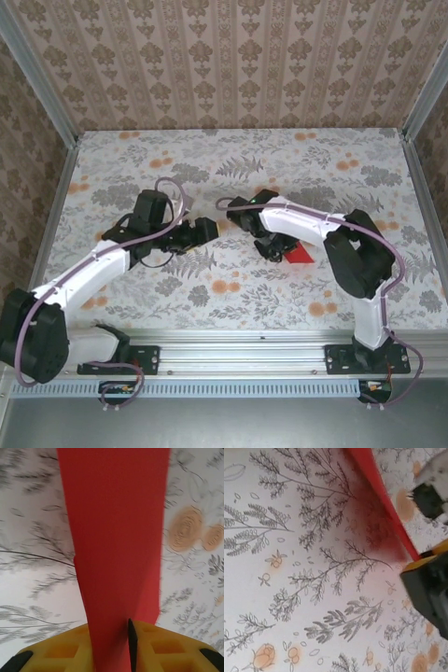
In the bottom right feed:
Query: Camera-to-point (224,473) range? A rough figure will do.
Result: 9 inches.
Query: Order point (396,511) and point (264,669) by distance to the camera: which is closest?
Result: Point (264,669).
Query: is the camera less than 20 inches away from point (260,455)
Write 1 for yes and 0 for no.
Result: 1
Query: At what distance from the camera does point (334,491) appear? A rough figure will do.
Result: 11 inches.
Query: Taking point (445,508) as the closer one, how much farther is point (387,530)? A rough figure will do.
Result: 7 inches.
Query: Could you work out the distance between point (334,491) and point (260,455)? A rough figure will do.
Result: 3 inches.
